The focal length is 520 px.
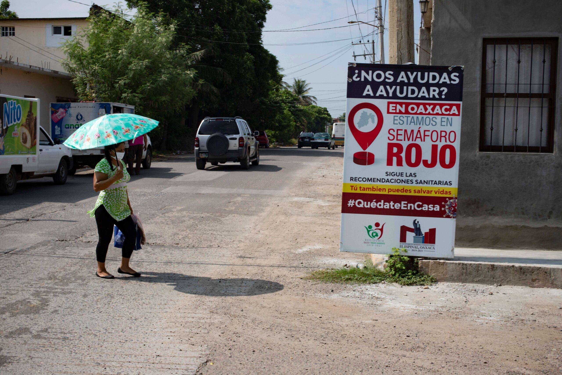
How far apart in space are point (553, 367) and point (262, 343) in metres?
2.21

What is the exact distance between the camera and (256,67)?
1668 inches

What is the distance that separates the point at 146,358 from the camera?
12.9 feet

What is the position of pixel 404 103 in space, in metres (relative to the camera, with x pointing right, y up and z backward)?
(1.44, 0.98, -6.12)

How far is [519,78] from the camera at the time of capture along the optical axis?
7.26 meters

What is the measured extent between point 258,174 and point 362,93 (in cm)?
1218

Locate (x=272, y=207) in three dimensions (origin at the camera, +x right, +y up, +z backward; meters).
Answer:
(-0.18, -0.44, -11.63)

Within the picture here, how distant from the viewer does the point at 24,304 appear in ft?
16.7

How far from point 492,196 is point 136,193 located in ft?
28.5

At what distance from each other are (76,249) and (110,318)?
10.3 feet

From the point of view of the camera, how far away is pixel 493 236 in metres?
7.34

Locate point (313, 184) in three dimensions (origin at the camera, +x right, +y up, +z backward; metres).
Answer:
(0.99, 0.09, -15.95)

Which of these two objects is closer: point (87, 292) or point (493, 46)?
point (87, 292)

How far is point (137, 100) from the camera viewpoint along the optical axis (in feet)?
82.5

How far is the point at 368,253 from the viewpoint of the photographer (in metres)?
6.75

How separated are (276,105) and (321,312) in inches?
1617

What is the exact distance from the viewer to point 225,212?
1089cm

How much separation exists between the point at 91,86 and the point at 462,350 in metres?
25.1

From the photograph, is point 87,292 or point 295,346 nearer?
point 295,346

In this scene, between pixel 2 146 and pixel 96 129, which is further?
pixel 2 146

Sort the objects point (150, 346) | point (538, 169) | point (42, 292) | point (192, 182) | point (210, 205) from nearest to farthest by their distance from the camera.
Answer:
1. point (150, 346)
2. point (42, 292)
3. point (538, 169)
4. point (210, 205)
5. point (192, 182)

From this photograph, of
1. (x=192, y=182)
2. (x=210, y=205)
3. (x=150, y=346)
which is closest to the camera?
(x=150, y=346)

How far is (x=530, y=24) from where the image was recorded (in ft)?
23.3
